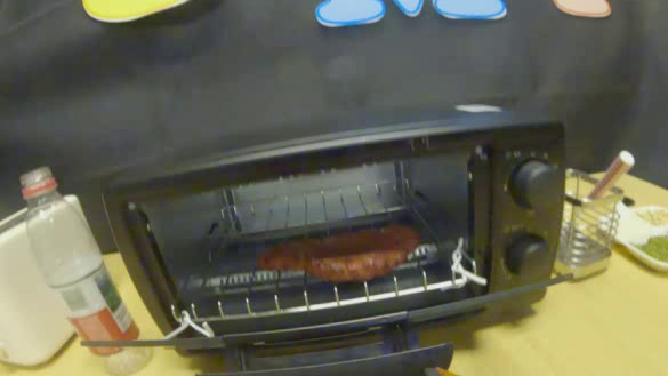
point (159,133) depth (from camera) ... 584 millimeters
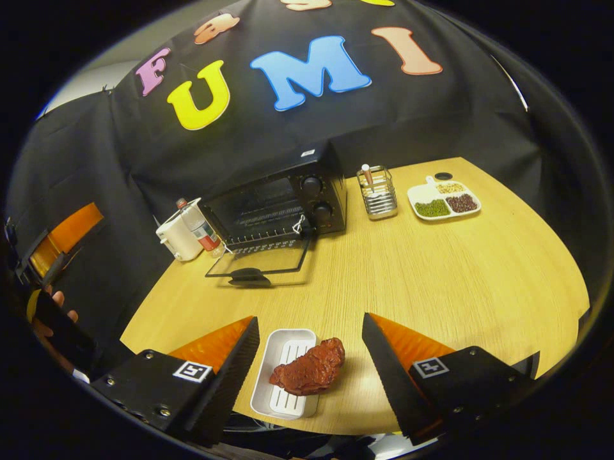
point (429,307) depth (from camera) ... 217 millimeters
